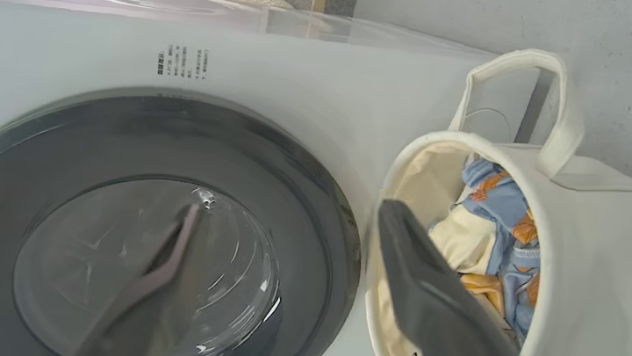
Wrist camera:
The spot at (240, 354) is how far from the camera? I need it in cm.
59.2

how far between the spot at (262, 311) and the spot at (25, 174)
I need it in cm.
34.1

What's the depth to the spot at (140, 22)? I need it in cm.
37.0

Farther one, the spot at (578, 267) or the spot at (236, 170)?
spot at (236, 170)

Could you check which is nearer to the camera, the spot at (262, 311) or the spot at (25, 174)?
spot at (25, 174)

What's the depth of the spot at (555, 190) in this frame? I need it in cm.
35.1

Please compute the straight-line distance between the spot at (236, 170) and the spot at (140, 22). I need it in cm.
16.4

